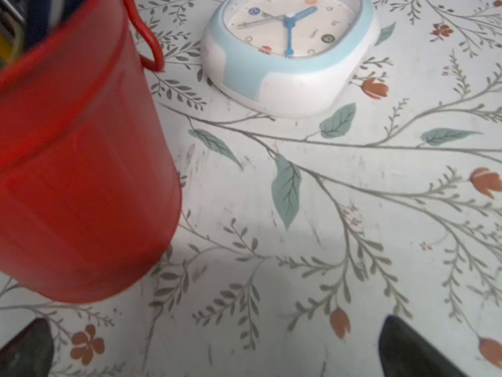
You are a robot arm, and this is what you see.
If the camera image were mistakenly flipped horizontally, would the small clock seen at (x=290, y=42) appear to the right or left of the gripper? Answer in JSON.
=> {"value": "left"}
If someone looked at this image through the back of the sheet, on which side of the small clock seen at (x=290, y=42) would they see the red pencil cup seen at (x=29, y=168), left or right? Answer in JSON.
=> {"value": "right"}
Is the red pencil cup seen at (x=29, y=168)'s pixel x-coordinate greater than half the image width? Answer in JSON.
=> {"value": "no"}
